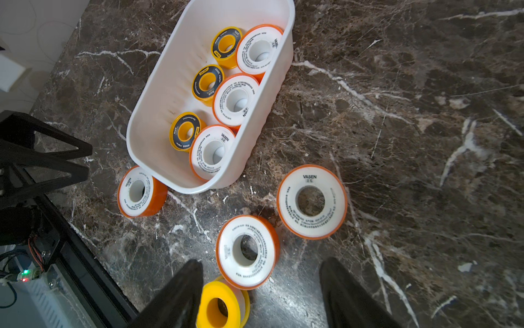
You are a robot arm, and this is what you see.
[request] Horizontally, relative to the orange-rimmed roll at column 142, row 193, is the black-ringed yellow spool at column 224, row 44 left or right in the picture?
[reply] right
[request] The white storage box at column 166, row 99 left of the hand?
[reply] yes
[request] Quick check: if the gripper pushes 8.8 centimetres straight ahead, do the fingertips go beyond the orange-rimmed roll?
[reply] no
